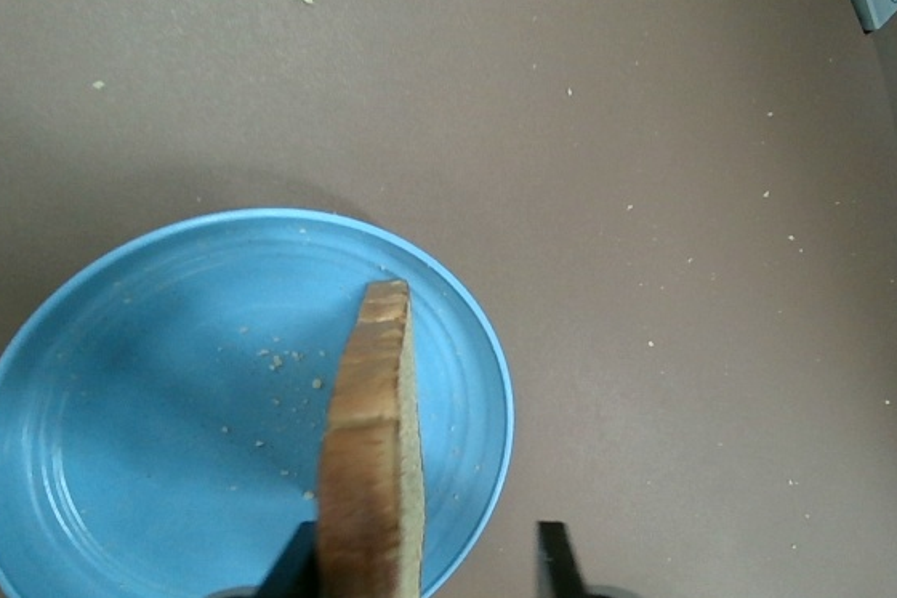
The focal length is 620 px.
Prompt: After a vertical flip of this frame, where would the blue plate @ (146, 440) appear: left or right?
Response: Left

Prompt: To drag the blue plate @ (146, 440) away from the centre of the photo, which way should it be pulled, right or left?
Response: Left

